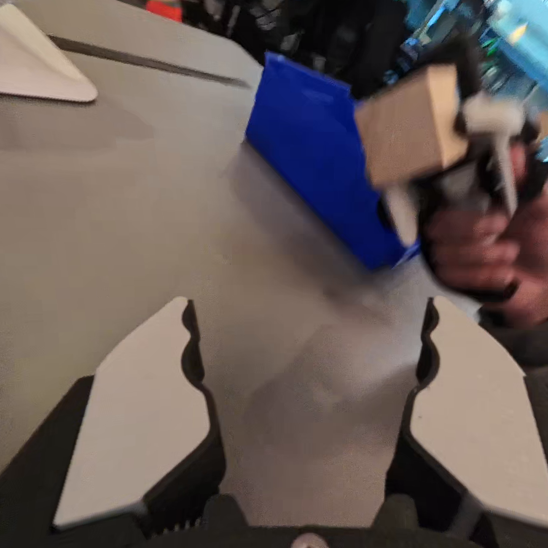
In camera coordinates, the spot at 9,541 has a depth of five centimetres.
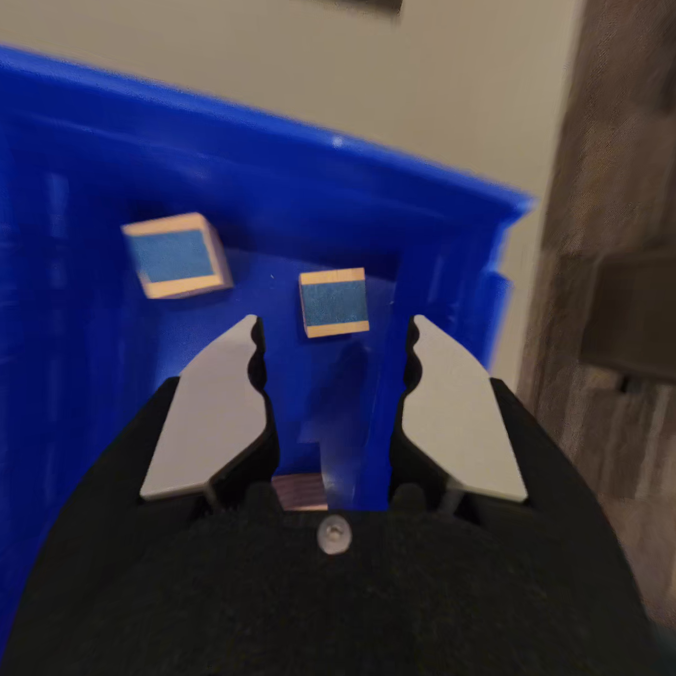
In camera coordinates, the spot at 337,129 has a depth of twenty centimetres.
